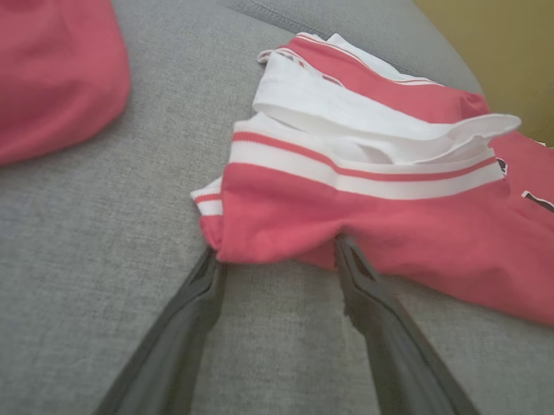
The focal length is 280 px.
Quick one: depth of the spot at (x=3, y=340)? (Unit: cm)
7.0 cm

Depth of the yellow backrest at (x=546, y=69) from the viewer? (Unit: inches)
20.1 in

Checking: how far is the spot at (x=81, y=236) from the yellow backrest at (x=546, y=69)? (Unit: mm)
759 mm

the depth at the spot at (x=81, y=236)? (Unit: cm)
9.1 cm

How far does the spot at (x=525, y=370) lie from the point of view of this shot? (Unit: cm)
11.6 cm

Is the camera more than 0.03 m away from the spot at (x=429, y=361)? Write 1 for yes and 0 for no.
1

